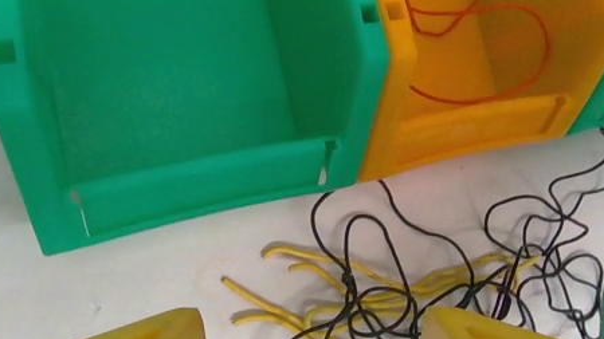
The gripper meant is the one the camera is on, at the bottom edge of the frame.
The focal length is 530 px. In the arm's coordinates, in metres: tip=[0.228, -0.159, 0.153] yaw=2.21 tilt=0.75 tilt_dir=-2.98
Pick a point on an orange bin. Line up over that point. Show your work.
Orange bin: at (520, 86)
Going straight down, the gripper lands at: (184, 285)
Offset right in the image ≈ 0.161 m
Offset up in the image ≈ 0.094 m
Image right, in the arm's axes = (cos(yaw), sin(yaw)) = (cos(2.21), sin(2.21)) = (-0.597, 0.803)
Image up, in the arm's axes = (-sin(yaw), cos(yaw)) = (-0.803, -0.597)
Move = offset right × image right + offset up × image up = 0.161 × (-0.597, 0.803) + 0.094 × (-0.803, -0.597) = (-0.172, 0.073) m
Target = tip + move = (0.228, -0.159) + (-0.172, 0.073) = (0.056, -0.086) m
Length of the move = √((-0.172)² + 0.073²) = 0.187 m
Already lined up (within 0.02 m)? 0.187 ≥ 0.02, so no
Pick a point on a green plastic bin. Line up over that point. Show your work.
Green plastic bin: at (179, 18)
Going straight down, the gripper lands at: (184, 285)
Offset right in the image ≈ -0.008 m
Offset up in the image ≈ 0.115 m
Image right, in the arm's axes = (cos(yaw), sin(yaw)) = (cos(2.21), sin(2.21)) = (-0.597, 0.803)
Image up, in the arm's axes = (-sin(yaw), cos(yaw)) = (-0.803, -0.597)
Move = offset right × image right + offset up × image up = -0.008 × (-0.597, 0.803) + 0.115 × (-0.803, -0.597) = (-0.088, -0.075) m
Target = tip + move = (0.228, -0.159) + (-0.088, -0.075) = (0.140, -0.234) m
Length of the move = √((-0.088)² + (-0.075)²) = 0.116 m
Already lined up (within 0.02 m)? 0.116 ≥ 0.02, so no
